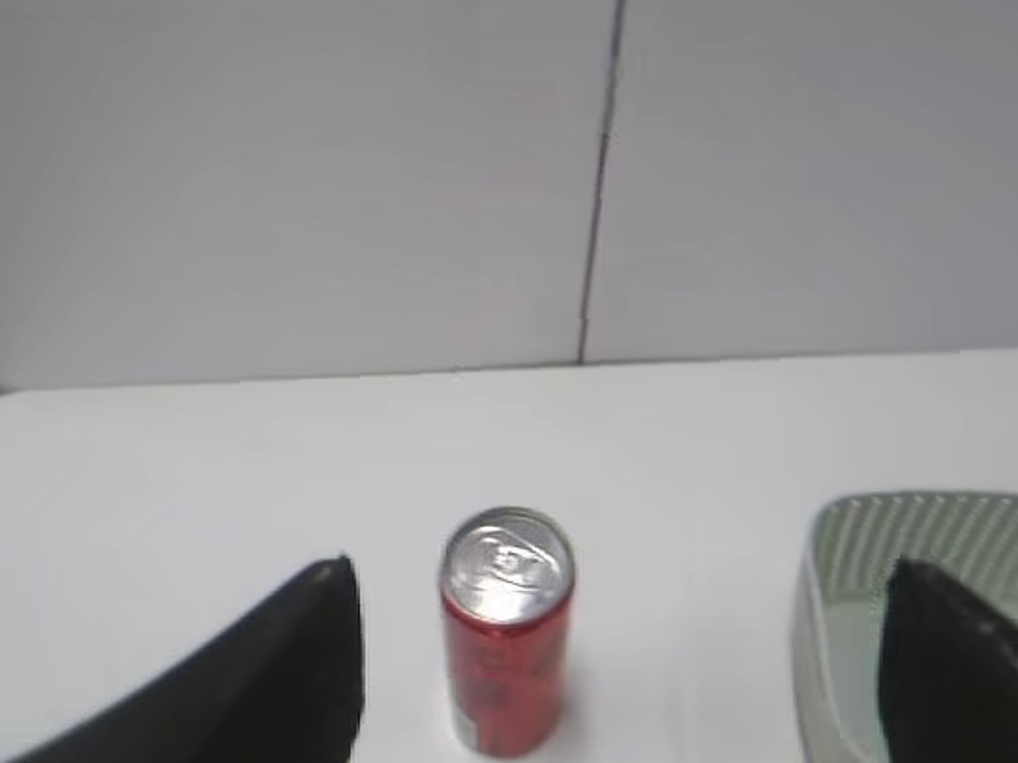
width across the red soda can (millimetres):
50
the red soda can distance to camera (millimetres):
360
